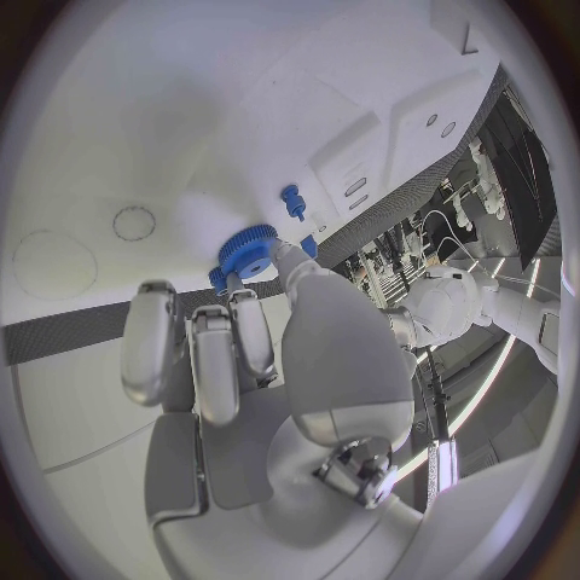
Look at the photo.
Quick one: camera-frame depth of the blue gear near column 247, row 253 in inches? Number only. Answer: 5
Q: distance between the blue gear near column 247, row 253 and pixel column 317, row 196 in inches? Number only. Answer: 3
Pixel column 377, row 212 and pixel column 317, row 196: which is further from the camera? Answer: pixel column 377, row 212
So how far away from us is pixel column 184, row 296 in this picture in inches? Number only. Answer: 7
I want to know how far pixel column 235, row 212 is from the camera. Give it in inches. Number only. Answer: 4
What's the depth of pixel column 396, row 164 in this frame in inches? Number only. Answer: 5
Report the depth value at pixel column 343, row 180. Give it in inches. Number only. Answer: 5
